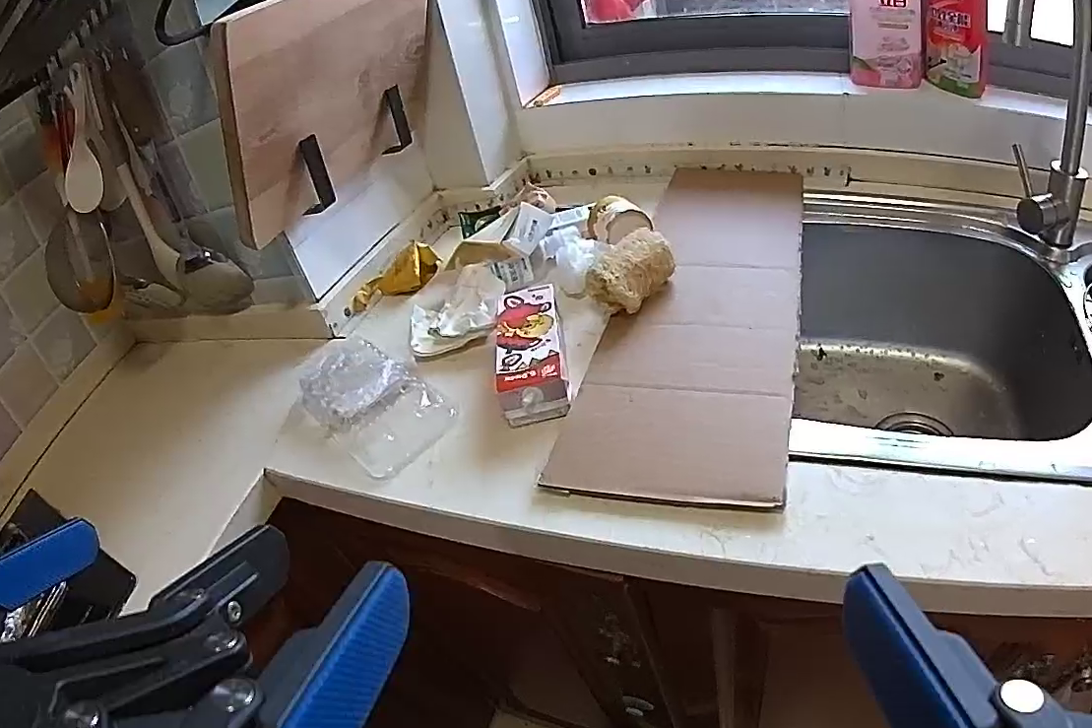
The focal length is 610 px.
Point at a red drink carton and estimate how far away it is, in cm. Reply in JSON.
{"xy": [531, 354], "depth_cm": 46.9}
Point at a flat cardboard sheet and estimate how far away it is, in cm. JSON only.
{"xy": [692, 344], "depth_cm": 49.3}
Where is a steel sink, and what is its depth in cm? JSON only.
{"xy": [937, 334], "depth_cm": 70.1}
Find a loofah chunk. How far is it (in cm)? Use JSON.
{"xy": [631, 268], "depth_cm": 51.8}
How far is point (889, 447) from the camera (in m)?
0.393
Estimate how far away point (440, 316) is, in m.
0.538
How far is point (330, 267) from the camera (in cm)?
61.6
